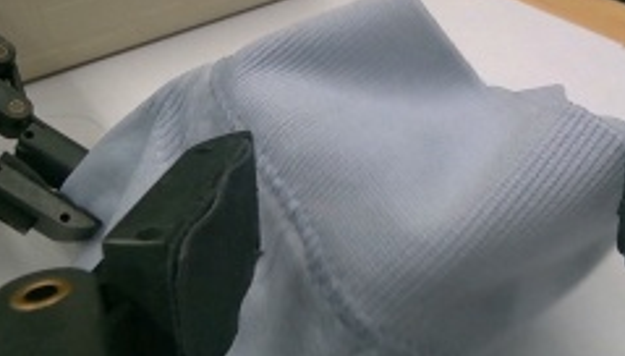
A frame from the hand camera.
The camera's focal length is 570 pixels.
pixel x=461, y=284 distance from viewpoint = 4.4 inches
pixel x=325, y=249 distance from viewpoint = 4.5 inches
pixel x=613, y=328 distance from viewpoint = 7.8 inches
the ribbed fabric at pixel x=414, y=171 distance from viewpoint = 5.0 inches
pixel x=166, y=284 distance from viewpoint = 2.7 inches
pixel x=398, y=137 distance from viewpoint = 5.3 inches
